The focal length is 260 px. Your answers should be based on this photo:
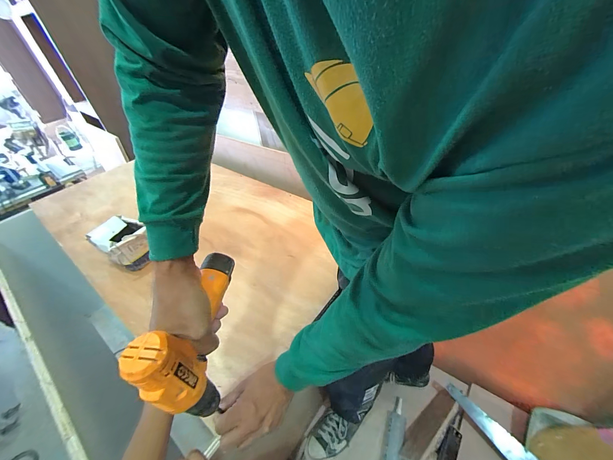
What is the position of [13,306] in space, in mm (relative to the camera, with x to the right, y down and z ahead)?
(-775, 201, 685)

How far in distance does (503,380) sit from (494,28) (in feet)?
3.732

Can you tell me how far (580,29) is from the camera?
75 mm

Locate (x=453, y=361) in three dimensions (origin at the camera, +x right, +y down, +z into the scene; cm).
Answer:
(52.5, 47.0, 92.7)

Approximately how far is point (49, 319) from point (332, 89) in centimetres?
140.1

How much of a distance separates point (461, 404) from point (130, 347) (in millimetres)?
1052

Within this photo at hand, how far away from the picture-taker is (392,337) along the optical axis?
293mm

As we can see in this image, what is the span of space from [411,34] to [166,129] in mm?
274

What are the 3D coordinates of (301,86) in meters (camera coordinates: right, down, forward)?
(-0.004, -0.104, 0.188)

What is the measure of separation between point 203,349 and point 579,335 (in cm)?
91.9

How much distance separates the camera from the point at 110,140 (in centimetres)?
204.2

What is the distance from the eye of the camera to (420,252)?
0.646 ft

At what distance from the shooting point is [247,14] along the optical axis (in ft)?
0.577

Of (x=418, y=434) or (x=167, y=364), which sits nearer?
(x=167, y=364)

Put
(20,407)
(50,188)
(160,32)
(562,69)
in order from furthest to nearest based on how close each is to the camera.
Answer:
(50,188) > (20,407) > (160,32) > (562,69)

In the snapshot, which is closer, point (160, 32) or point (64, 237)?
point (160, 32)

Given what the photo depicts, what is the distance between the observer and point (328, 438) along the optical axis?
878mm

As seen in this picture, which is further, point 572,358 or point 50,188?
point 50,188

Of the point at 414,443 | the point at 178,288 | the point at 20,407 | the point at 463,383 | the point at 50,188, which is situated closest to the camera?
the point at 178,288

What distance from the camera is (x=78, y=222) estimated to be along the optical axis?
92.2cm

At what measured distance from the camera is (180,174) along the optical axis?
305mm

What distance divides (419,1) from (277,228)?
29.36 inches

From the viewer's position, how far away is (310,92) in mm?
189
